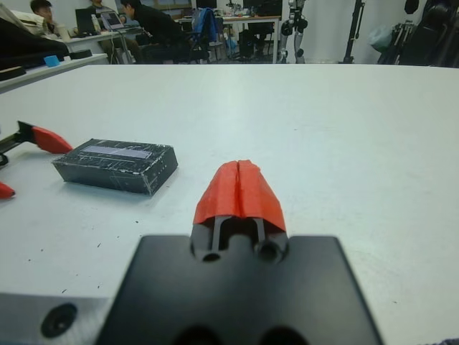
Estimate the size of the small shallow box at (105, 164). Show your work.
Actual span: about 12.3 cm
Opposite edges: (54, 160), (173, 171)
Apparent span = sqrt((173 - 54)^2 + (171 - 160)^2) = 120 px
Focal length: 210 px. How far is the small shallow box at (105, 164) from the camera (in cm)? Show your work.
Depth = focal length * actual span / apparent span = 210 * 12.3 / 120 = 21.5 cm
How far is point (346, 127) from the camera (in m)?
0.307
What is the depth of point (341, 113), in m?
0.349
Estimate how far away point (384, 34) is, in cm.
161.7
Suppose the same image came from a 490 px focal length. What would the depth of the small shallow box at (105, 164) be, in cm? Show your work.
Depth = focal length * actual span / apparent span = 490 * 12.3 / 120 = 50.2 cm
